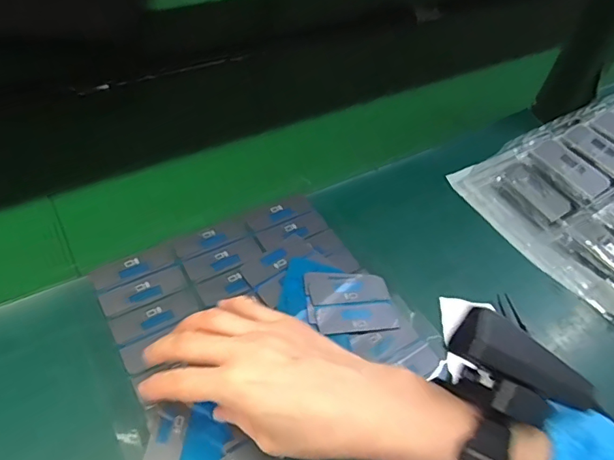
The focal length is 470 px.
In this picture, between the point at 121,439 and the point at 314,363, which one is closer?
the point at 314,363

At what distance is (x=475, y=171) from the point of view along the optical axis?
1.772 feet

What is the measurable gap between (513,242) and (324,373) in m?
0.32

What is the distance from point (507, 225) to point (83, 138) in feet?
2.15

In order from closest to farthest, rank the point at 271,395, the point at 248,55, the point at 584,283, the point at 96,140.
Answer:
the point at 271,395 → the point at 584,283 → the point at 96,140 → the point at 248,55

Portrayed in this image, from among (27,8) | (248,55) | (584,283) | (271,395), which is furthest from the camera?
(248,55)

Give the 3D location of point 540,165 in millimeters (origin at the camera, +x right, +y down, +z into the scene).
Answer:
(242, -68, 518)

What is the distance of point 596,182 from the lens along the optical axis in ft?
1.66

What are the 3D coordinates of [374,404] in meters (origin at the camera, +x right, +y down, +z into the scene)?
(0.035, 0.092, 0.260)

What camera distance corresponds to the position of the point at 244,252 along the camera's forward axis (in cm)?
43.4

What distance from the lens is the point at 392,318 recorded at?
41.6cm

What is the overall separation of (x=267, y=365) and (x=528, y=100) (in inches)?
21.42

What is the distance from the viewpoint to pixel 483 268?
0.47 metres

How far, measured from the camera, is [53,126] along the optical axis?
0.73 m

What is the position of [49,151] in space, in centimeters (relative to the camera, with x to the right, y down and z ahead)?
(-42.2, -12.9, 73.5)

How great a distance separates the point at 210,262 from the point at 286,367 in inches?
7.09

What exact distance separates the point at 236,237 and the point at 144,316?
112mm

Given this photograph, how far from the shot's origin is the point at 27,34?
68.2 centimetres

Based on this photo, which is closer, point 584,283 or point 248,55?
point 584,283

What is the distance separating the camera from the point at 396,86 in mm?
1015

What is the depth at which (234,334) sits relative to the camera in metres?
0.29

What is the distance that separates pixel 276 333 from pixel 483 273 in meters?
0.25
